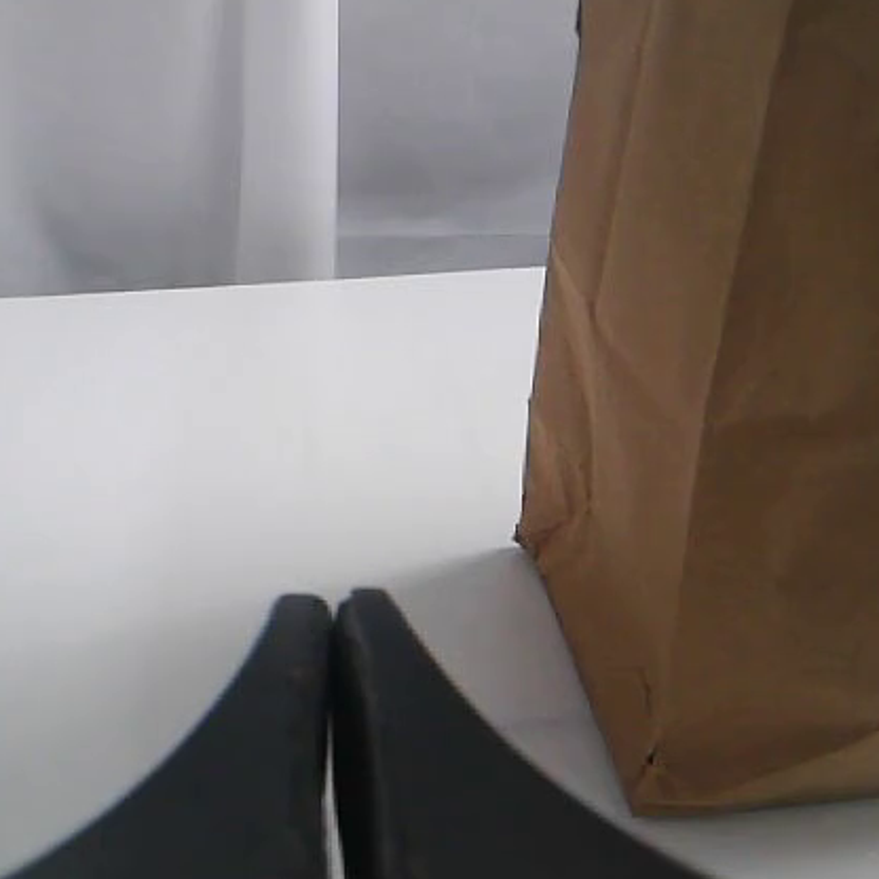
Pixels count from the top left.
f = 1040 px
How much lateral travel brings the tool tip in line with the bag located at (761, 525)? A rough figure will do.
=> 11 cm to the right
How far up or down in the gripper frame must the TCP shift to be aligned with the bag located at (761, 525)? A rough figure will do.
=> 4 cm down
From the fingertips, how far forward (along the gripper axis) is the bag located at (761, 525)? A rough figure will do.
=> 14 cm
